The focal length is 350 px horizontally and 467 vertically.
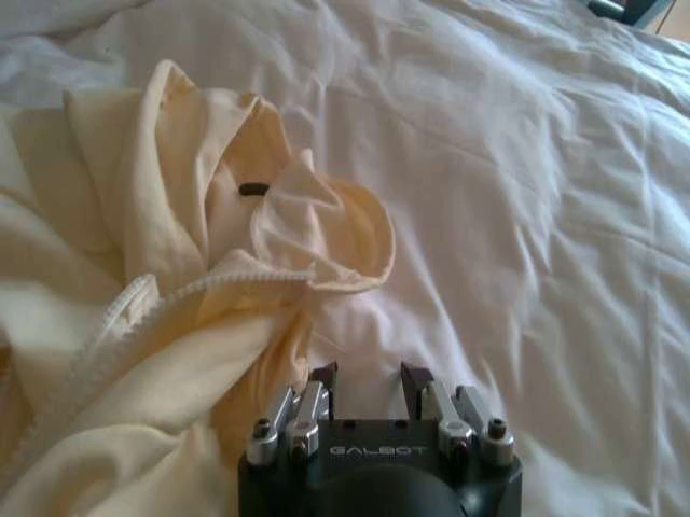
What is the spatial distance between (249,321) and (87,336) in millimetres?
83

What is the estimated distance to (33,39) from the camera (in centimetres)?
37.9

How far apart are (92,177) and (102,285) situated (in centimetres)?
8.9

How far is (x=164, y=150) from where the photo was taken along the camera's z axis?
0.251m

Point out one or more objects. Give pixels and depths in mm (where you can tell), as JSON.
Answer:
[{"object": "ribbed pale hem", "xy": [163, 296]}, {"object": "small dark label", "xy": [253, 187], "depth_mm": 281}]

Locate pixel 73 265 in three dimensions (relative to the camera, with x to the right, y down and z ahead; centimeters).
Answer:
(-16.1, 0.0, 20.1)

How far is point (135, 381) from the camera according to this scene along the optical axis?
16.3 cm

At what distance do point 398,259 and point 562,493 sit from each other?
0.154 metres

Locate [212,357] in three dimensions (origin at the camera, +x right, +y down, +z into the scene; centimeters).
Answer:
(-7.3, 3.7, 18.5)

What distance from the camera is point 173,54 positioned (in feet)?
1.322

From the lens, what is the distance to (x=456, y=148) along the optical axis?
1.247 feet

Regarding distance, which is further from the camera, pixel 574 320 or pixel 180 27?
pixel 180 27

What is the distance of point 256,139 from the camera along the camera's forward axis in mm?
318

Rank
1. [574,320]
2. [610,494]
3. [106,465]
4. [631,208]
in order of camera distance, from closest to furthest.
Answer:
[106,465] < [610,494] < [574,320] < [631,208]

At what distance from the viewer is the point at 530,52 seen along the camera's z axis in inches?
25.05

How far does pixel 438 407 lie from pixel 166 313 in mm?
144

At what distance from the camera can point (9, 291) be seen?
0.178m

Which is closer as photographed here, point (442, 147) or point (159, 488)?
point (159, 488)
